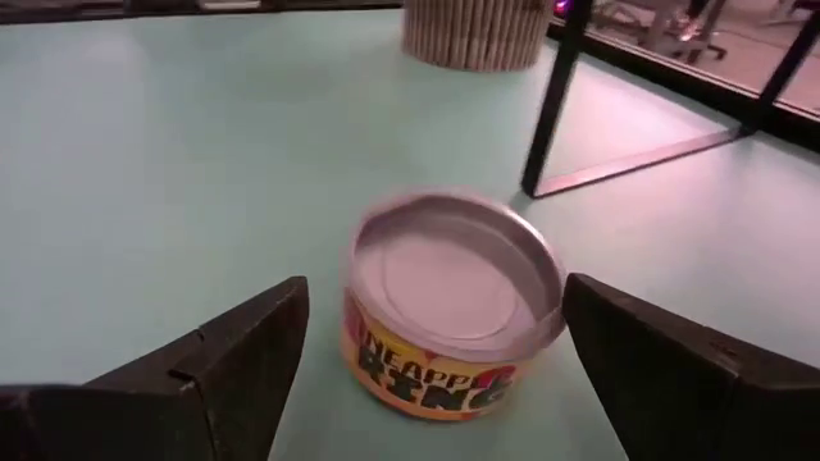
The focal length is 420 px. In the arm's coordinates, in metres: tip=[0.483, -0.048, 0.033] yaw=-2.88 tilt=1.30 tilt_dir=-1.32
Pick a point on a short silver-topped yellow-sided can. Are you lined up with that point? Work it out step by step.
Short silver-topped yellow-sided can: pixel (451, 301)
Where the gripper would land if it went straight down: (446, 314)
Error right in the picture ≈ 0.002 m
Error up in the picture ≈ 0.005 m
Picture right, in the arm's axes = (cos(yaw), sin(yaw)) = (cos(-2.88), sin(-2.88)) = (-0.966, -0.259)
Picture up, in the arm's axes = (-sin(yaw), cos(yaw)) = (0.259, -0.966)
Move = error right × picture right + error up × picture up = 0.002 × (-0.966, -0.259) + 0.005 × (0.259, -0.966) = (-0.001, -0.005) m
New position = tip + move = (0.483, -0.048) + (-0.001, -0.005) = (0.482, -0.053) m
Length of the move = √((-0.001)² + (-0.005)²) = 0.005 m
Lined up (within 0.02 m)? 0.005 < 0.02, so yes
